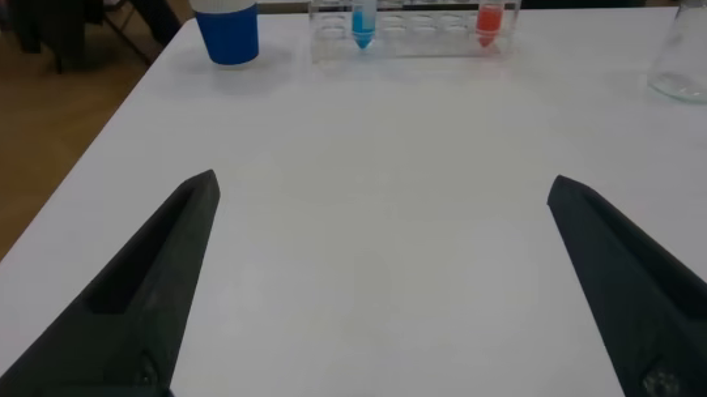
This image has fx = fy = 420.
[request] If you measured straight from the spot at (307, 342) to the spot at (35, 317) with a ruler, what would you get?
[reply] 17.3 centimetres.
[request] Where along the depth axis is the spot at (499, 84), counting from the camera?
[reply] 46.8 centimetres.
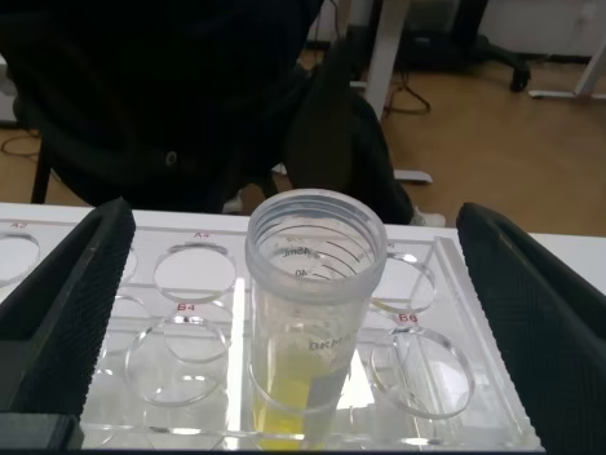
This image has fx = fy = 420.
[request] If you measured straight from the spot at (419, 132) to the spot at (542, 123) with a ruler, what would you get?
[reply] 70.7 centimetres.
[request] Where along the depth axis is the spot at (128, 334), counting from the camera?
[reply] 19.8 centimetres.
